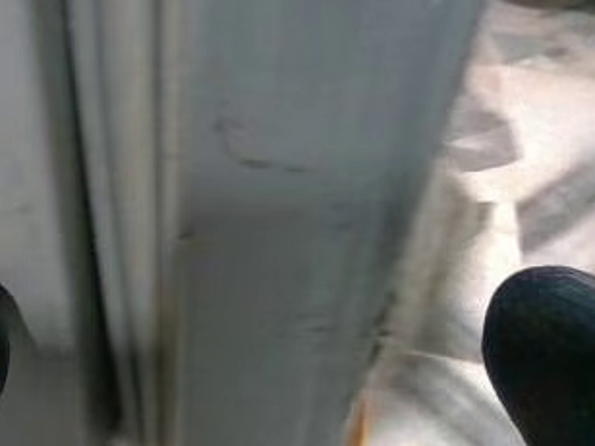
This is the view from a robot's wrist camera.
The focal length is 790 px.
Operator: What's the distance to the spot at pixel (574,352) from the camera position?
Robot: 8.6 cm
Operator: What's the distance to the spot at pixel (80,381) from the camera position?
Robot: 11.2 cm
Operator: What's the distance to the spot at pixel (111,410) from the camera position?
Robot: 12.2 cm
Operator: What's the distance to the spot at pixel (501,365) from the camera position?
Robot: 10.4 cm
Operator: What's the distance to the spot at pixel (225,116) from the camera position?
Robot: 7.7 cm
